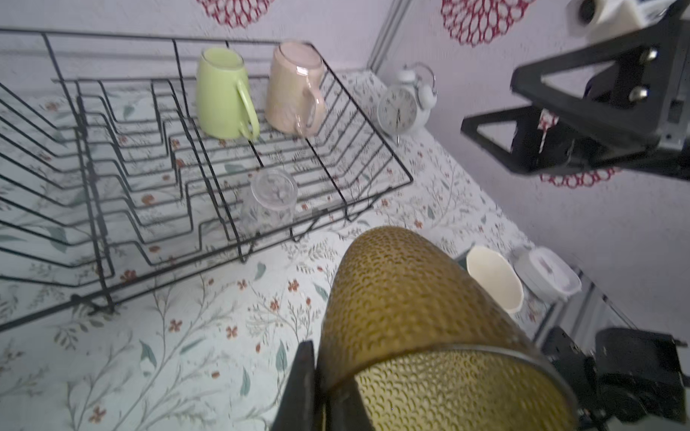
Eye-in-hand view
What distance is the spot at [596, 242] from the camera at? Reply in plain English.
Depth: 23.5 in.
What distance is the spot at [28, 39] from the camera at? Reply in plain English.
Depth: 12.6 in.
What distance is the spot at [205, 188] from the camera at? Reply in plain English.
Depth: 14.6 in.
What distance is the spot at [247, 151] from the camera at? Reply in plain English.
Depth: 17.3 in.
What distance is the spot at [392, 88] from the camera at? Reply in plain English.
Depth: 22.5 in.
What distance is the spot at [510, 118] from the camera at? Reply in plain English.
Depth: 10.8 in.
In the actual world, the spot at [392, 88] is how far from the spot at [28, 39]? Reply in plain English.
I'd say 24.3 in.
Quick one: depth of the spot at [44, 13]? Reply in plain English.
Roughly 12.3 in.
